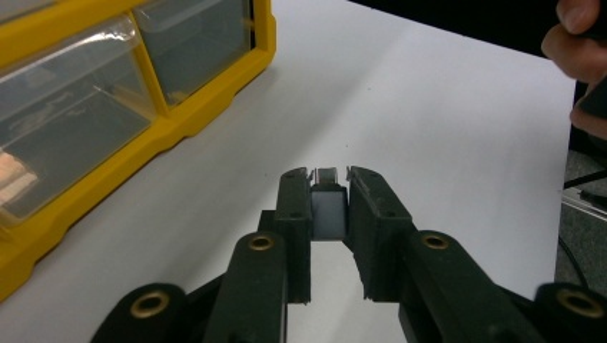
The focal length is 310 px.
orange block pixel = Not found.
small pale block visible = Yes.
